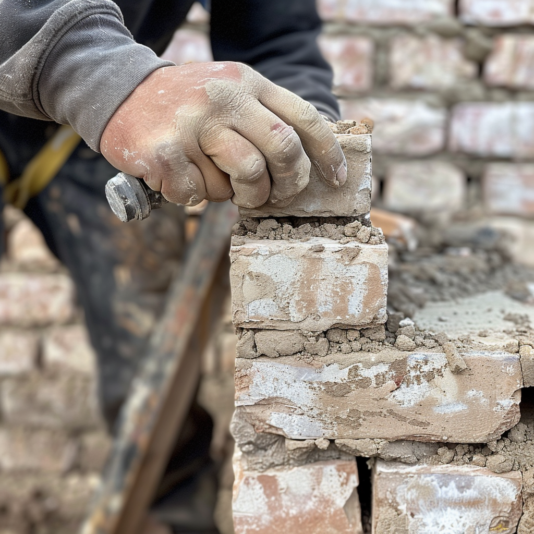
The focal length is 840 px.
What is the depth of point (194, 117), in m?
0.565
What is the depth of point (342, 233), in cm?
64.0
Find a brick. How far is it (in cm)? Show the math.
Location: (380, 396)
Edge pixels: (235, 396), (519, 396)
Span in pixels = 519 - 235 = 284 px
Physical span ≈ 21.5 cm
Distance = focal length * physical span / span in pixels = 840 * 21.5 / 284 = 63.6 cm
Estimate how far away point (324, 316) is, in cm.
62.9
